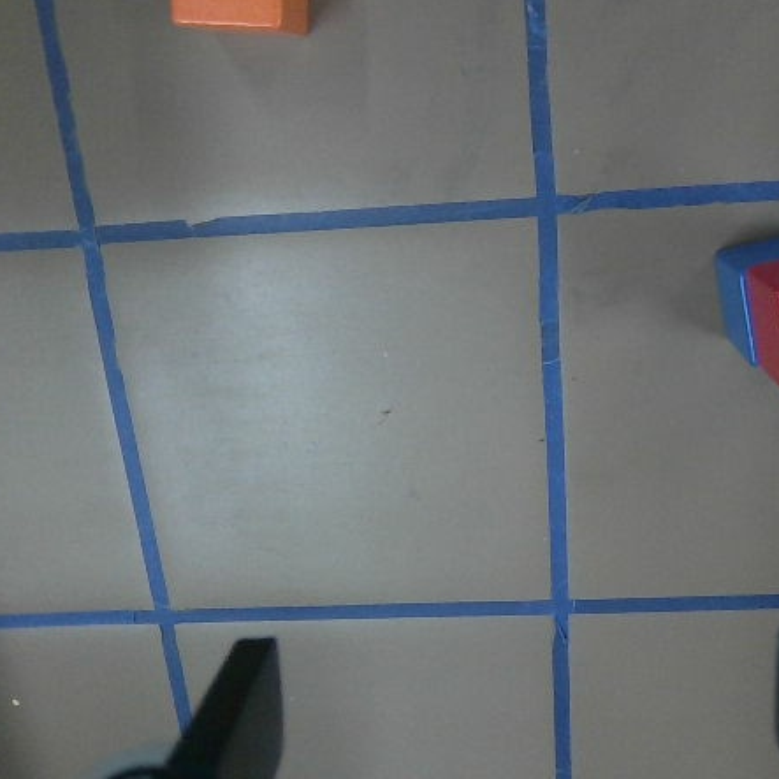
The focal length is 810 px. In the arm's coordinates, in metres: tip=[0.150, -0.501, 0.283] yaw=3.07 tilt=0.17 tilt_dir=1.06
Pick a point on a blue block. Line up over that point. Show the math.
Blue block: at (737, 259)
Spot straight below the gripper: (523, 333)
Offset right in the image ≈ 0.104 m
Offset up in the image ≈ 0.043 m
Image right, in the arm's axes = (cos(yaw), sin(yaw)) = (cos(3.07), sin(3.07)) = (-0.997, 0.072)
Image up, in the arm's axes = (-sin(yaw), cos(yaw)) = (-0.072, -0.997)
Move = offset right × image right + offset up × image up = 0.104 × (-0.997, 0.072) + 0.043 × (-0.072, -0.997) = (-0.107, -0.035) m
Target = tip + move = (0.150, -0.501) + (-0.107, -0.035) = (0.043, -0.536) m
Length of the move = √((-0.107)² + (-0.035)²) = 0.113 m
Already lined up (within 0.02 m)? 0.113 ≥ 0.02, so no
